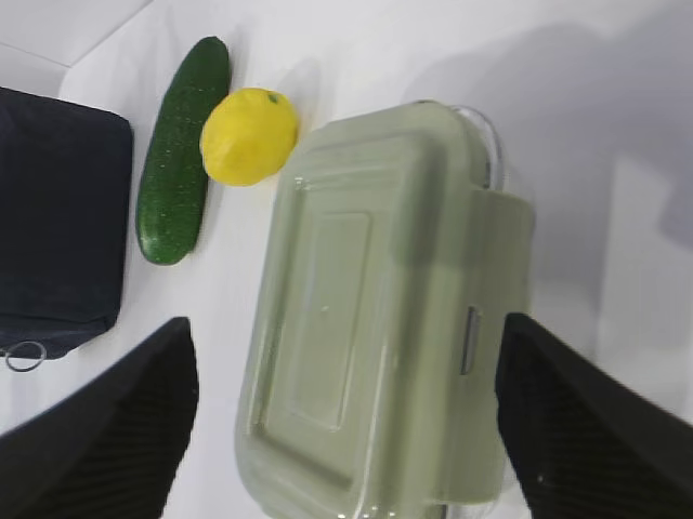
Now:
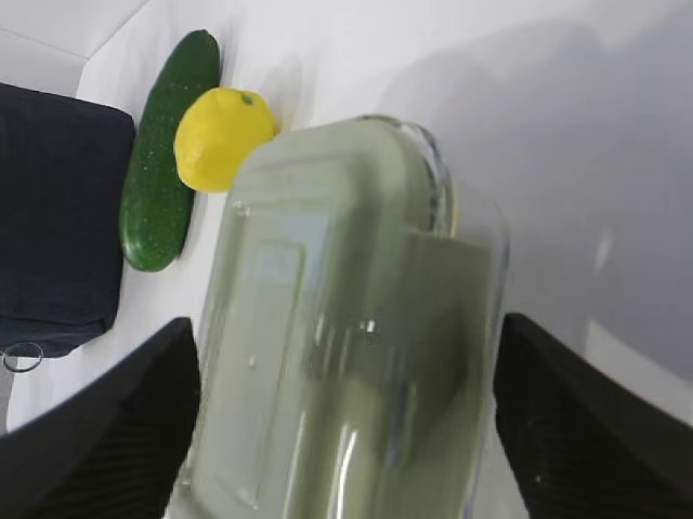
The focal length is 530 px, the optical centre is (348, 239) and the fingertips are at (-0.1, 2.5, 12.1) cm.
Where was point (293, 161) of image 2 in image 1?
[357, 142]
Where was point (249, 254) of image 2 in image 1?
[313, 223]
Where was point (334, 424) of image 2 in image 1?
[414, 346]
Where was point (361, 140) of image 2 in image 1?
[423, 118]
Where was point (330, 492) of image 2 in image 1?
[414, 406]
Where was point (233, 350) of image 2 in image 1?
[302, 303]
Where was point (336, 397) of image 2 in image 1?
[415, 325]
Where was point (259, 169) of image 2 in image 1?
[318, 150]
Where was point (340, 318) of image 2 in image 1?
[415, 262]
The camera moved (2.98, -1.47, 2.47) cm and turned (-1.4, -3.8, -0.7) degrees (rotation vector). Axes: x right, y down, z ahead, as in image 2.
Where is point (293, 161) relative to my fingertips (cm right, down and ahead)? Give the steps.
Match in image 1: (357, 142)
Lens distortion: small
Corrected for the turn = (357, 142) rotated by (1.4, 3.8, 0.7) degrees = (394, 129)
Parallax in x = 394 - 293 = 101 px
Pixels from centre = 394 - 348 = 46 px
Depth = (focal length · move right - pixels from centre · move ahead) / parallax = (530 · 2.98 - 46 · 2.47) / 101 = (1579.4 - 113.62) / 101 = 1465.78 / 101 = 14.5 cm
Right of the camera = (x - centre x) · depth / focal length = (293 - 348) · 14.5 / 530 = -1.5 cm
Down from the camera = (y - centre y) · depth / focal length = (161 - 239) · 14.5 / 530 = -2.1 cm
Offset = (right, down, depth) - fingertips = (-1.5, -2.1, 14.5) - (-0.1, 2.5, 12.1) = (-1.4, -4.6, 2.4) cm
Between the fingers? no
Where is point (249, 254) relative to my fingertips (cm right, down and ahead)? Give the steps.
Match in image 1: (313, 223)
Lens distortion: small
Corrected for the turn = (313, 223) rotated by (1.4, 3.8, 0.7) degrees = (348, 210)
Parallax in x = 348 - 249 = 99 px
Pixels from centre = 348 - 348 = 0 px
Depth = (focal length · move right - pixels from centre · move ahead) / parallax = (530 · 2.98 - 0 · 2.47) / 99 = (1579.4 - 0) / 99 = 1579.4 / 99 = 16.0 cm
Right of the camera = (x - centre x) · depth / focal length = (249 - 348) · 16.0 / 530 = -3.0 cm
Down from the camera = (y - centre y) · depth / focal length = (254 - 239) · 16.0 / 530 = 0.5 cm
Offset = (right, down, depth) - fingertips = (-3.0, 0.5, 16.0) - (-0.1, 2.5, 12.1) = (-2.9, -2.0, 3.9) cm
Between the fingers? no
